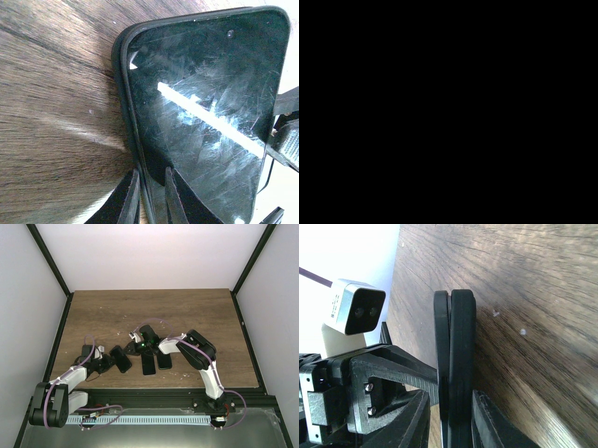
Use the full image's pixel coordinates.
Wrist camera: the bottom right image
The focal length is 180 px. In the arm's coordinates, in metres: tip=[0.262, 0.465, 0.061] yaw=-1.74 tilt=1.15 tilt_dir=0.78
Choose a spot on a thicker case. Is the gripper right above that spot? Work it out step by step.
Thicker case: at (461, 341)
Spot straight below the gripper: (457, 401)
Error right in the picture ≈ 0.006 m
Error up in the picture ≈ 0.031 m
Picture right, in the arm's axes = (cos(yaw), sin(yaw)) = (cos(-1.74), sin(-1.74)) = (-0.168, -0.986)
Picture up, in the arm's axes = (-sin(yaw), cos(yaw)) = (0.986, -0.168)
Move = error right · picture right + error up · picture up = 0.006 · (-0.168, -0.986) + 0.031 · (0.986, -0.168) = (0.030, -0.011) m
New position = tip + move = (0.262, 0.465) + (0.030, -0.011) = (0.292, 0.454) m
Distance to move = √(0.030² + (-0.011)²) = 0.032 m
Lined up (within 0.02 m)? 0.032 ≥ 0.02, so no
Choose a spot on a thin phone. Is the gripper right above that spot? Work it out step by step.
Thin phone: at (440, 341)
Spot straight below the gripper: (457, 401)
Error right in the picture ≈ -0.004 m
Error up in the picture ≈ 0.032 m
Picture right, in the arm's axes = (cos(yaw), sin(yaw)) = (cos(-1.74), sin(-1.74)) = (-0.168, -0.986)
Picture up, in the arm's axes = (-sin(yaw), cos(yaw)) = (0.986, -0.168)
Move = error right · picture right + error up · picture up = -0.004 · (-0.168, -0.986) + 0.032 · (0.986, -0.168) = (0.032, -0.001) m
New position = tip + move = (0.262, 0.465) + (0.032, -0.001) = (0.294, 0.464) m
Distance to move = √(0.032² + (-0.001)²) = 0.032 m
Lined up (within 0.02 m)? 0.032 ≥ 0.02, so no
